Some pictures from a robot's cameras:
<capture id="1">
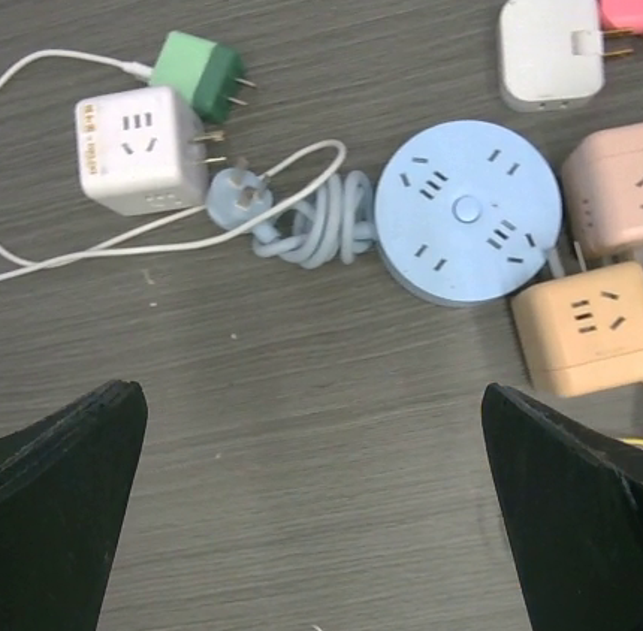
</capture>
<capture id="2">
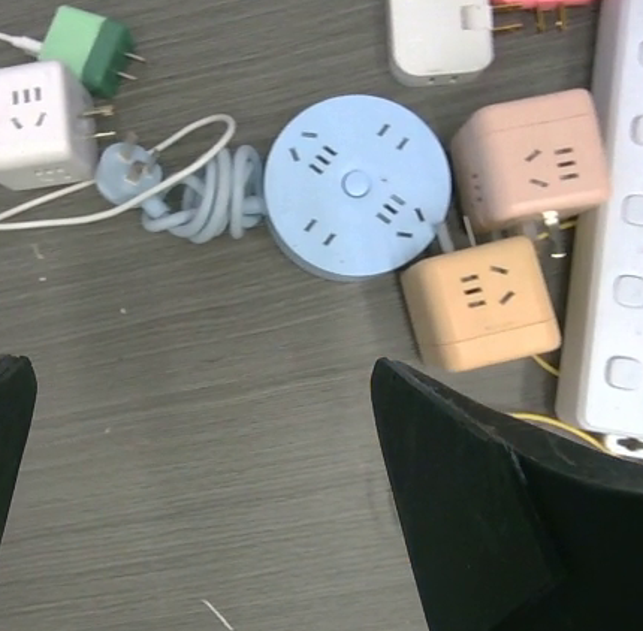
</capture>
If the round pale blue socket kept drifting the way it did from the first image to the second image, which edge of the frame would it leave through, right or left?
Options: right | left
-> left
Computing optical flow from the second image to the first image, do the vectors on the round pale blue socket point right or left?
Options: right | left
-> right
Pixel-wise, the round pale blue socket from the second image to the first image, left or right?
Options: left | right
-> right
